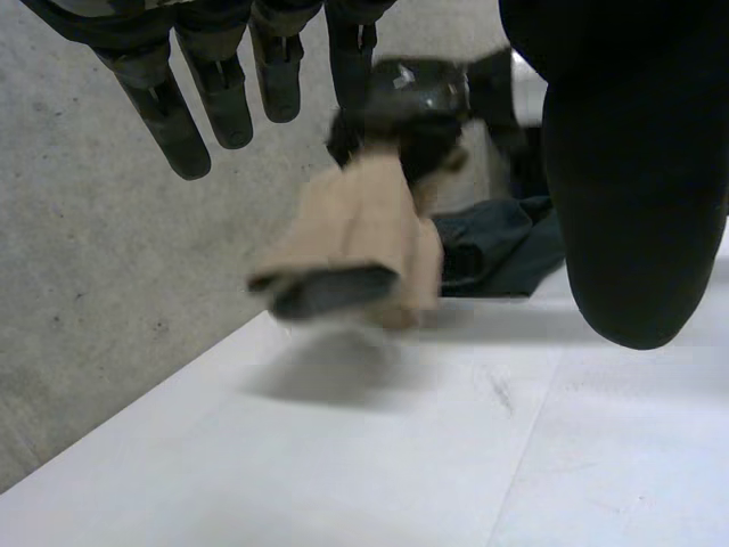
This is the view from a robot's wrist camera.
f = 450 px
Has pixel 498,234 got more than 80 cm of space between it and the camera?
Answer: No
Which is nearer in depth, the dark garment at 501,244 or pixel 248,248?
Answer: The dark garment at 501,244
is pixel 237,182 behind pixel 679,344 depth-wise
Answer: Yes
